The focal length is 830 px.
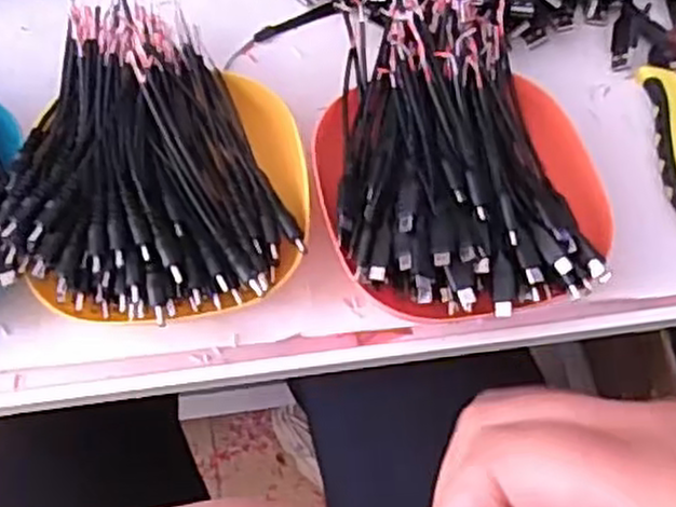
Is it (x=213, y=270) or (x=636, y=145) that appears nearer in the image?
(x=213, y=270)

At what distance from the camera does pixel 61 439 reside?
52.8 cm

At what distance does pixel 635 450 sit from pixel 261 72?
0.34m

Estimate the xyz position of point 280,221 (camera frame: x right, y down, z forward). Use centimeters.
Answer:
(-2.8, -1.5, 39.7)

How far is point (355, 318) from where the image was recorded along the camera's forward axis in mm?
412

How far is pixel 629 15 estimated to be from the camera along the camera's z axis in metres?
0.49

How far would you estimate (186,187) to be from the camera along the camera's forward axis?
393 millimetres

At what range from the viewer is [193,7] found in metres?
0.49

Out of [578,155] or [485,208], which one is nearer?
[485,208]

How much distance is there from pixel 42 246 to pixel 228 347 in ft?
0.33

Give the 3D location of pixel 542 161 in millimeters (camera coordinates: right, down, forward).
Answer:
(106, -48, 442)

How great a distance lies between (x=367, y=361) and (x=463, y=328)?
0.05 metres

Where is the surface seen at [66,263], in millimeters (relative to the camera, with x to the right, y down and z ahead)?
(-121, 5, 362)

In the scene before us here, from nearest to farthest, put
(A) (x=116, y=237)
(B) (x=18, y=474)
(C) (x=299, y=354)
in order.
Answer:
(A) (x=116, y=237), (C) (x=299, y=354), (B) (x=18, y=474)

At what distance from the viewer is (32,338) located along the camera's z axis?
15.57 inches

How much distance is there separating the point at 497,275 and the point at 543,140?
0.10 m

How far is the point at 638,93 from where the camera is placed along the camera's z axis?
48.1 cm

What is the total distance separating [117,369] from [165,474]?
206 mm

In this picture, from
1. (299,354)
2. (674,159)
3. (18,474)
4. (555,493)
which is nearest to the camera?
(555,493)

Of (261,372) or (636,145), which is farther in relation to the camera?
(636,145)

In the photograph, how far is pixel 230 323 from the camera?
40.2 cm

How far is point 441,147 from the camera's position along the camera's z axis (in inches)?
15.88

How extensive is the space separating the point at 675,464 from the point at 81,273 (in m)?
0.27
